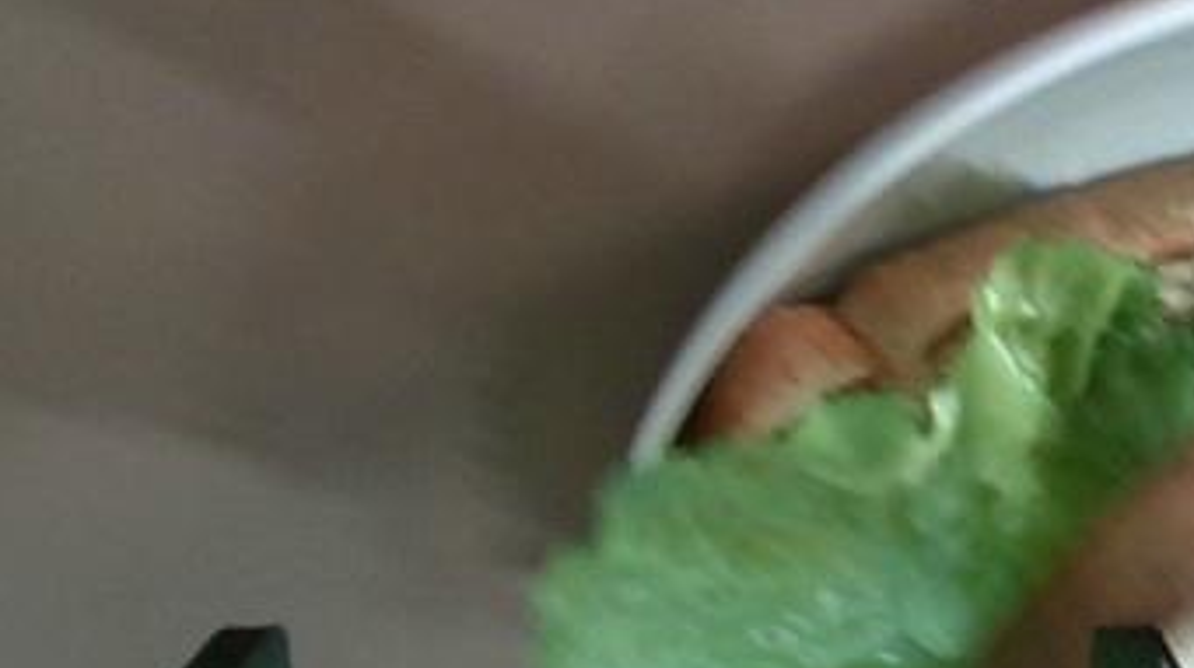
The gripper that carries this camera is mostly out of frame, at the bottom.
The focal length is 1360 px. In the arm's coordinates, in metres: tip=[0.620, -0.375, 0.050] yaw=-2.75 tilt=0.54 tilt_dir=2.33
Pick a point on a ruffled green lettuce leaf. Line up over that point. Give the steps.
Ruffled green lettuce leaf: at (807, 634)
Going straight down, the gripper lands at: (685, 598)
Error right in the picture ≈ 0.014 m
Error up in the picture ≈ -0.006 m
Picture right, in the arm's axes = (cos(yaw), sin(yaw)) = (cos(-2.75), sin(-2.75)) = (-0.924, -0.382)
Picture up, in the arm's axes = (-sin(yaw), cos(yaw)) = (0.382, -0.924)
Move = error right × picture right + error up × picture up = 0.014 × (-0.924, -0.382) + (-0.006) × (0.382, -0.924) = (-0.015, 0.000) m
New position = tip + move = (0.620, -0.375) + (-0.015, 0.000) = (0.605, -0.375) m
Distance to move = √((-0.015)² + 0.000²) = 0.015 m
Lined up already (within 0.02 m)? 0.015 < 0.02, so yes
